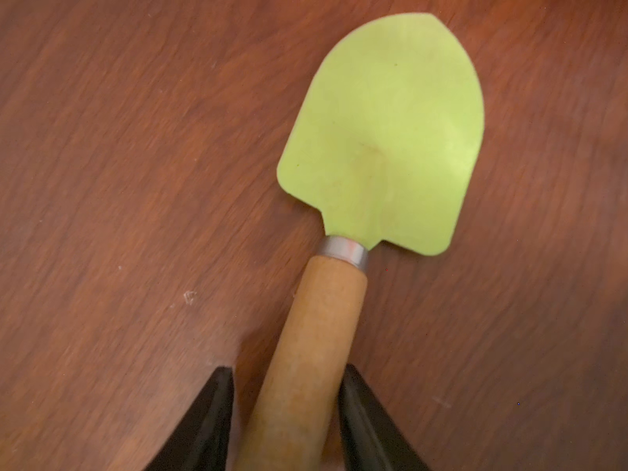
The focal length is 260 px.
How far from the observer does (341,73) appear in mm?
107

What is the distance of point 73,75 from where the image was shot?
0.11m

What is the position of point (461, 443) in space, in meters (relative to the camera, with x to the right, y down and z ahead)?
(0.053, 0.070, 0.102)

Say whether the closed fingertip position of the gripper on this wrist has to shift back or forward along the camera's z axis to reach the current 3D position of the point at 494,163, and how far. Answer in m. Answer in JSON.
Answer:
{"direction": "forward", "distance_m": 0.020}

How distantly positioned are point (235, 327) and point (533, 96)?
15.2 centimetres

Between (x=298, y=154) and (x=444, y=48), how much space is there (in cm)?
7.0

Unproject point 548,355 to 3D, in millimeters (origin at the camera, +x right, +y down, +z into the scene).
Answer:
(86, 42, 107)

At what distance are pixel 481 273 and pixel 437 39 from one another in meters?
0.09

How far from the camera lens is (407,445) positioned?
0.06 m

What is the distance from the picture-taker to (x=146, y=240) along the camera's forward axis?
4.17 inches

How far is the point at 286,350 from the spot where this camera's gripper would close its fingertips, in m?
0.02

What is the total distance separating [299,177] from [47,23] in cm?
14.7

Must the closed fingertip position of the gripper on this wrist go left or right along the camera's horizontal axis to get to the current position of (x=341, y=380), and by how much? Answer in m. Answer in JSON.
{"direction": "right", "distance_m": 0.017}

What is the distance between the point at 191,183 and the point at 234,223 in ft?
0.08

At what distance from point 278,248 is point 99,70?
0.12 meters

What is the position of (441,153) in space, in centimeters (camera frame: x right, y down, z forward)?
(4.8, -2.9, 10.6)

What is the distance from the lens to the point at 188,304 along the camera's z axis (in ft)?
0.34

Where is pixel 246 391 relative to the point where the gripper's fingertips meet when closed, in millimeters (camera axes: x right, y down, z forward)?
(-18, 6, 5)

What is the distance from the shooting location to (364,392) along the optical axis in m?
0.08

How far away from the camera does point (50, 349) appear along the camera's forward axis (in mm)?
99

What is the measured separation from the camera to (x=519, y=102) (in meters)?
0.12

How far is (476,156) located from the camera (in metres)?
0.11
